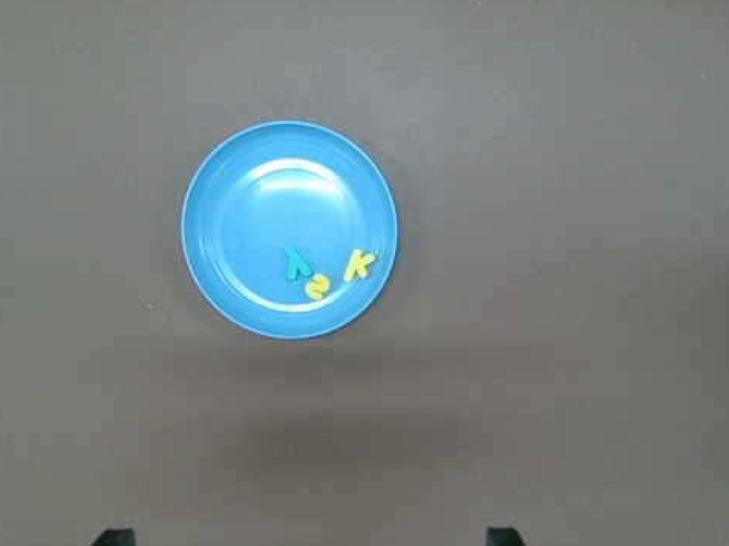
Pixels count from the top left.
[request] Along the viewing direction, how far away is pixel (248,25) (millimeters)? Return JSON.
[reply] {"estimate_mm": 552}
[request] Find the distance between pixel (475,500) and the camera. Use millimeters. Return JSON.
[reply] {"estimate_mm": 593}
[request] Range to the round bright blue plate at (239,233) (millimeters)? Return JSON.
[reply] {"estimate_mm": 563}
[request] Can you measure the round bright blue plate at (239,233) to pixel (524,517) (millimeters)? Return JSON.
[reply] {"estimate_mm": 406}
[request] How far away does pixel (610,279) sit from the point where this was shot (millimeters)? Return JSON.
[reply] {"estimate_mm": 576}
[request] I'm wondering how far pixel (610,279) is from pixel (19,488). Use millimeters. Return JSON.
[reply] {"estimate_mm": 633}
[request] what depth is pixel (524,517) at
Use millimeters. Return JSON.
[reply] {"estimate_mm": 595}
